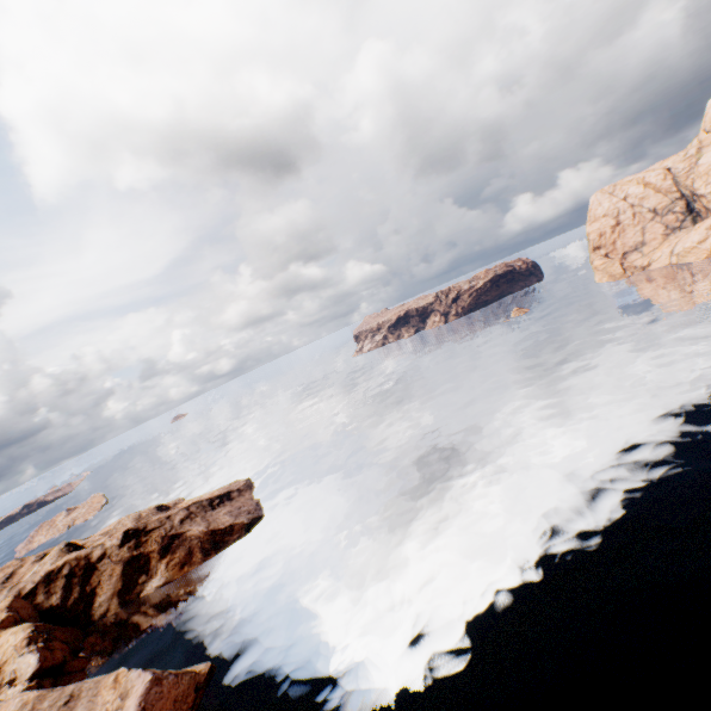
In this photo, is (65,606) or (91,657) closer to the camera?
(91,657)

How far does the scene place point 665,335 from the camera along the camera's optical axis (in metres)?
68.2

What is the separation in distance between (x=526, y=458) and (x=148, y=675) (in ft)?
152

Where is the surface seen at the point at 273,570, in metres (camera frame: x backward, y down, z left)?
(-51.72, 29.23, 11.08)

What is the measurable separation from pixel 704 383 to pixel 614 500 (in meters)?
25.4

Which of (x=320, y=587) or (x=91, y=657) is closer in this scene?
(x=320, y=587)

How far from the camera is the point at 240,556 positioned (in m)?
59.0

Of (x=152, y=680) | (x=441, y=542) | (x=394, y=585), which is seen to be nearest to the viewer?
(x=152, y=680)

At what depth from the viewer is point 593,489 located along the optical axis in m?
40.9

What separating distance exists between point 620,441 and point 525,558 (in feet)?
68.0

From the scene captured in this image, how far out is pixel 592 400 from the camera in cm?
5814

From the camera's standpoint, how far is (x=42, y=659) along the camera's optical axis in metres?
45.9

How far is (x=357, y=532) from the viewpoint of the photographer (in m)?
51.8

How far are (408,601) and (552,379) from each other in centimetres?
4980

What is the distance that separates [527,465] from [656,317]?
5249 cm

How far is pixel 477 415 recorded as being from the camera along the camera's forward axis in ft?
230

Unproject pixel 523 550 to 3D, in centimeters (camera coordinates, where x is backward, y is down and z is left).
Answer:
(-3727, 1901, -1623)

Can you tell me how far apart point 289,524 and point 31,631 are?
3430cm

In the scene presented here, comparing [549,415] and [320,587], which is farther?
[549,415]

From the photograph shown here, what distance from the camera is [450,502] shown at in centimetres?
4925

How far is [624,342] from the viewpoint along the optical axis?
72.7 metres

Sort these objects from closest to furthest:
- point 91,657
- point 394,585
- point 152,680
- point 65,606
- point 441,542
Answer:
1. point 152,680
2. point 394,585
3. point 441,542
4. point 91,657
5. point 65,606

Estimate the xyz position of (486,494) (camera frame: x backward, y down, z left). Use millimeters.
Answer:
(-47764, 17425, -16233)
